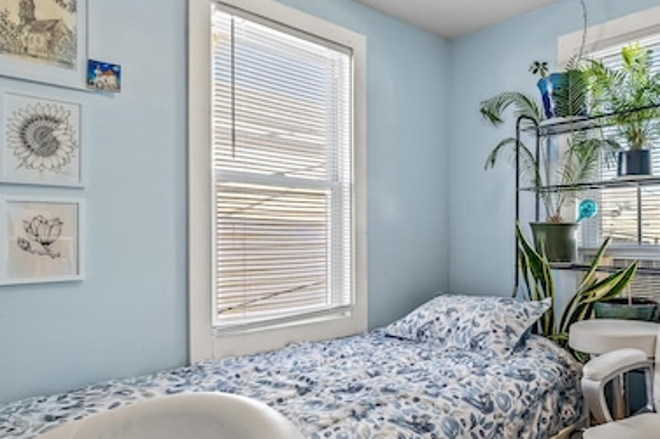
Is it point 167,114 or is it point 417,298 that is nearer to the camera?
point 167,114

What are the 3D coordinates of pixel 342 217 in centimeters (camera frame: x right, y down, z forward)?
(9, -1, 286)

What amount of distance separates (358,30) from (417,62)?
20.1 inches

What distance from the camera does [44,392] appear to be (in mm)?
1916

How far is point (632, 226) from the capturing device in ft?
8.02

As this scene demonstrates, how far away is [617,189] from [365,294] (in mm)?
1526

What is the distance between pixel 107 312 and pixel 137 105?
855mm

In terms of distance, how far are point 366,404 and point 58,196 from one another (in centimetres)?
137

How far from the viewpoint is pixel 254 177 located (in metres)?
2.52

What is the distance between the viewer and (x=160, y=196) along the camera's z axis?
2.21 m

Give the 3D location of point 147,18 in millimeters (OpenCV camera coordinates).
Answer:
(-749, -845, 2213)

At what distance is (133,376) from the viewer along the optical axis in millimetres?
2102

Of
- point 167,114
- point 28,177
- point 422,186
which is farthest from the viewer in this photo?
point 422,186

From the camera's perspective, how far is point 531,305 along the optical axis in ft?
8.02

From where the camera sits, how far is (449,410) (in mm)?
1629

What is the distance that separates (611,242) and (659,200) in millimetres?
321

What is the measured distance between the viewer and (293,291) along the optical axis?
2650 millimetres

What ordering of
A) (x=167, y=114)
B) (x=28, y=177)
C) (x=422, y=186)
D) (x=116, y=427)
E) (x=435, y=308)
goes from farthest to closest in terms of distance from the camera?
(x=422, y=186) > (x=435, y=308) > (x=167, y=114) > (x=28, y=177) > (x=116, y=427)

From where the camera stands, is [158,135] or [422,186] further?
[422,186]

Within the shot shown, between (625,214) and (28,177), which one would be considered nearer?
(28,177)

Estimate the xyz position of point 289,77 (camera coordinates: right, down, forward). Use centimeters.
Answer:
(-20, -75, 267)

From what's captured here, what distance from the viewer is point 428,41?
330 cm

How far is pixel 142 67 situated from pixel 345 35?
1167mm
